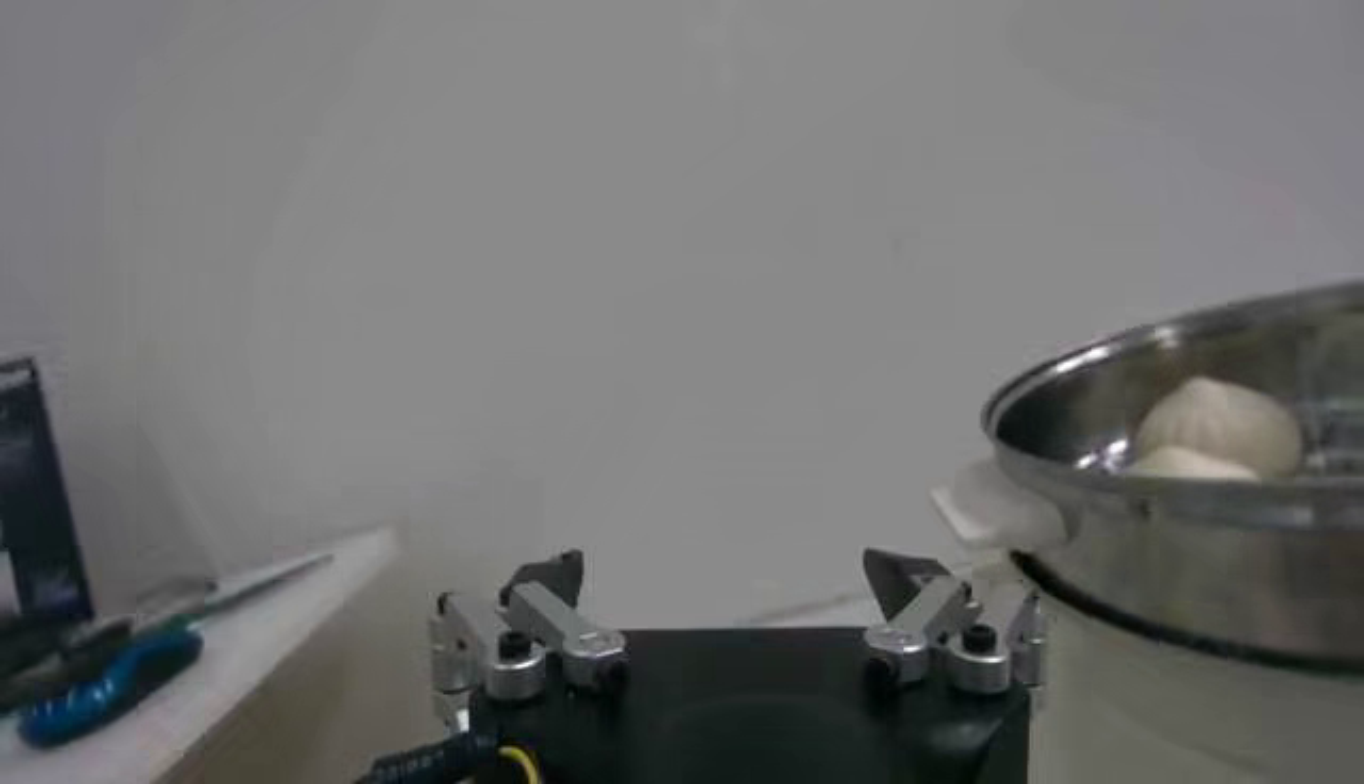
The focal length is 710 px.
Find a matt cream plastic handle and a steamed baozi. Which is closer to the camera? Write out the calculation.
Matt cream plastic handle: at (996, 516), depth ≈ 33.8 cm
Steamed baozi: at (1215, 418), depth ≈ 39.1 cm
Comparison: 33.8 < 39.1
Answer: matt cream plastic handle
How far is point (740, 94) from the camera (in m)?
0.634
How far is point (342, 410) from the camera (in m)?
0.711
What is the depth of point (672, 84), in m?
0.637
